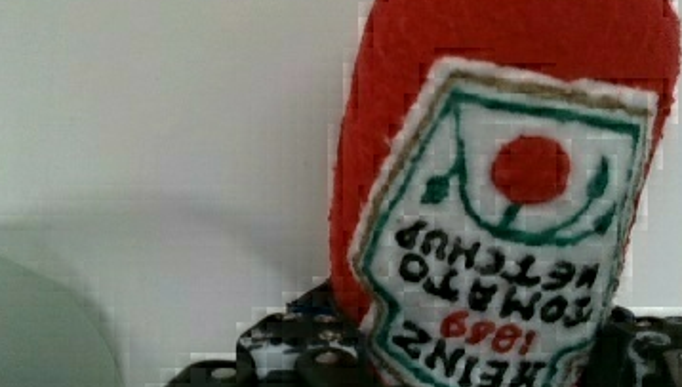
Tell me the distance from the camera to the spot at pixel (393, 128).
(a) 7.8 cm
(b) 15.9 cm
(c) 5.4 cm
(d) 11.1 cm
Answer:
(d) 11.1 cm
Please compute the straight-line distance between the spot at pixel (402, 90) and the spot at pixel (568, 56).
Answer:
2.9 cm
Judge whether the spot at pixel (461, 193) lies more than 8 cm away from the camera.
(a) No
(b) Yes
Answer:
(b) Yes
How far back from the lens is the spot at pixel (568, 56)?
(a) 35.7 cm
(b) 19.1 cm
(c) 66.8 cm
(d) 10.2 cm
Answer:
(d) 10.2 cm
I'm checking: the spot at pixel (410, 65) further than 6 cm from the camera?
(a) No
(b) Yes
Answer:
(b) Yes
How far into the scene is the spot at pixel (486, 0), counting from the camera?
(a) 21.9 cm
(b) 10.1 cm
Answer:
(b) 10.1 cm
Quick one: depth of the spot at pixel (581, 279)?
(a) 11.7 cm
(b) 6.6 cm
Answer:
(a) 11.7 cm
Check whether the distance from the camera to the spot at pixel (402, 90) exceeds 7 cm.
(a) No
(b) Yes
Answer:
(b) Yes
